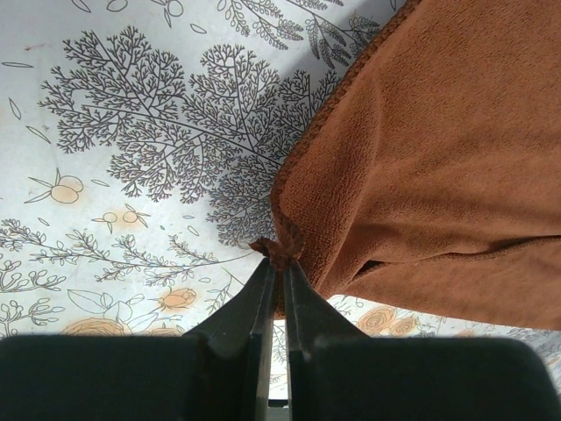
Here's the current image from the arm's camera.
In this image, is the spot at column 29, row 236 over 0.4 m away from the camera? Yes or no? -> no
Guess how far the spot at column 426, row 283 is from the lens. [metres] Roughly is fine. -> Around 0.30 m.
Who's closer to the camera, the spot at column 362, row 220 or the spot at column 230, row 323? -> The spot at column 230, row 323 is closest.
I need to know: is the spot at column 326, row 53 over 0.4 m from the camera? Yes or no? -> no
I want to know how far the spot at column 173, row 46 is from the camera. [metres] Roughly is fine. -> I'd say 0.15 m.
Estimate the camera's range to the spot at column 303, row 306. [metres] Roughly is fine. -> Depth: 0.09 m.
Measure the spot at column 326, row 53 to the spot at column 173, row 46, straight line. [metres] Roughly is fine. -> About 0.07 m, straight-line.
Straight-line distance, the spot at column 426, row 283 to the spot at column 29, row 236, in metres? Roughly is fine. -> The distance is about 0.27 m.
